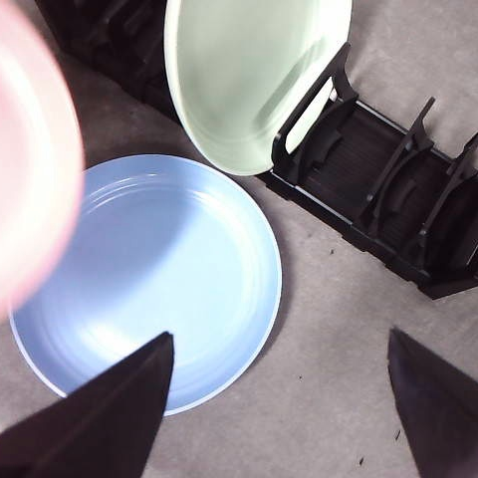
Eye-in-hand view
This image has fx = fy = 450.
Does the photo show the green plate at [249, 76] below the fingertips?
No.
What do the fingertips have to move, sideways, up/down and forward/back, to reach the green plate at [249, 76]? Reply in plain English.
2.5 cm to the left, 6.3 cm up and 26.5 cm forward from the fingertips.
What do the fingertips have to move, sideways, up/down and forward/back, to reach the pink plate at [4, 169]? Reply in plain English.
15.4 cm to the left, 1.7 cm up and 14.3 cm forward from the fingertips.
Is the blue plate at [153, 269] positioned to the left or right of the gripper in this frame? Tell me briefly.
Looks like left.
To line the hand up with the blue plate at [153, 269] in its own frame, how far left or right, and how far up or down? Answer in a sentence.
The alignment correction needed for the blue plate at [153, 269] in the gripper frame is 10.3 cm to the left and 8.4 cm down.
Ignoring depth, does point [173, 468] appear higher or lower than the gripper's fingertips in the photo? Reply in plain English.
Point [173, 468] is lower in the photo.
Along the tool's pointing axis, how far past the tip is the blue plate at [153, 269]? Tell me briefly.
Approx. 22.6 cm.
